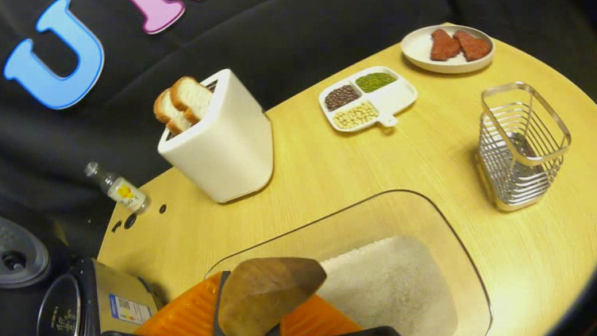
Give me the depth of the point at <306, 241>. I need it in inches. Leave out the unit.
12.2
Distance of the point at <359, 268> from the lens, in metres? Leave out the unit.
0.230
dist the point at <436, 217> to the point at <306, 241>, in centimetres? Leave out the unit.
16.1
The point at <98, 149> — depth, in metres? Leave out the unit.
0.571
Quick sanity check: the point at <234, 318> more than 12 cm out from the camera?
no
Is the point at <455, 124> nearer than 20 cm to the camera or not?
no
